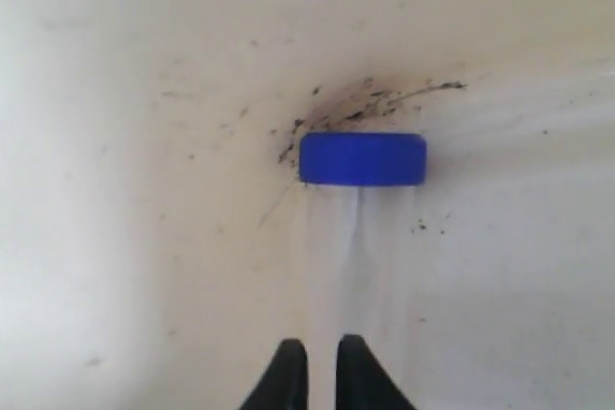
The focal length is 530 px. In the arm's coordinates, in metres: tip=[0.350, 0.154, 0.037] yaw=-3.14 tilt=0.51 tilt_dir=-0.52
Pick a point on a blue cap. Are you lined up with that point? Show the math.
Blue cap: at (345, 165)
Where the gripper would land: (375, 331)
Offset right in the picture ~ -0.001 m
Offset up in the picture ~ 0.048 m
Picture right, in the arm's axes = (cos(yaw), sin(yaw)) = (cos(-3.14), sin(-3.14)) = (-1.000, -0.002)
Picture up, in the arm's axes = (-sin(yaw), cos(yaw)) = (0.002, -1.000)
Move = offset right * picture right + offset up * picture up = -0.001 * (-1.000, -0.002) + 0.048 * (0.002, -1.000) = (0.001, -0.048) m
New position = tip + move = (0.350, 0.154) + (0.001, -0.048) = (0.351, 0.106) m
Length of the move = sqrt(0.001**2 + (-0.048)**2) = 0.048 m
Lined up (within 0.02 m)? 0.048 >= 0.02, so no
